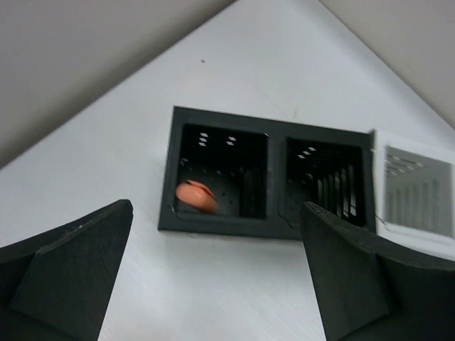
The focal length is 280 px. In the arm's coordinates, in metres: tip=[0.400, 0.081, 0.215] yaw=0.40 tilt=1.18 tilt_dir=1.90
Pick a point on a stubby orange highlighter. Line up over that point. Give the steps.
Stubby orange highlighter: at (195, 197)
Where the gripper would land: (201, 222)
Offset right in the image ≈ -0.006 m
Offset up in the image ≈ 0.020 m
Image right, in the arm's axes = (cos(yaw), sin(yaw)) = (cos(0.40), sin(0.40)) = (0.921, 0.389)
Image up, in the arm's axes = (-sin(yaw), cos(yaw)) = (-0.389, 0.921)
Move = offset right * image right + offset up * image up = -0.006 * (0.921, 0.389) + 0.020 * (-0.389, 0.921) = (-0.013, 0.016) m
Goal = tip + move = (0.400, 0.081) + (-0.013, 0.016) = (0.387, 0.097) m
Distance to move = sqrt((-0.013)^2 + 0.016^2) = 0.021 m
Lined up already (within 0.02 m)? 0.021 >= 0.02, so no
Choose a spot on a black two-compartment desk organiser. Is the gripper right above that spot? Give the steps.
Black two-compartment desk organiser: at (277, 185)
Where the gripper would land: (201, 222)
Offset right in the image ≈ 0.063 m
Offset up in the image ≈ 0.034 m
Image right, in the arm's axes = (cos(yaw), sin(yaw)) = (cos(0.40), sin(0.40)) = (0.921, 0.389)
Image up, in the arm's axes = (-sin(yaw), cos(yaw)) = (-0.389, 0.921)
Move = offset right * image right + offset up * image up = 0.063 * (0.921, 0.389) + 0.034 * (-0.389, 0.921) = (0.045, 0.056) m
Goal = tip + move = (0.400, 0.081) + (0.045, 0.056) = (0.445, 0.137) m
Distance to move = sqrt(0.045^2 + 0.056^2) = 0.072 m
Lined up (within 0.02 m)? 0.072 >= 0.02, so no
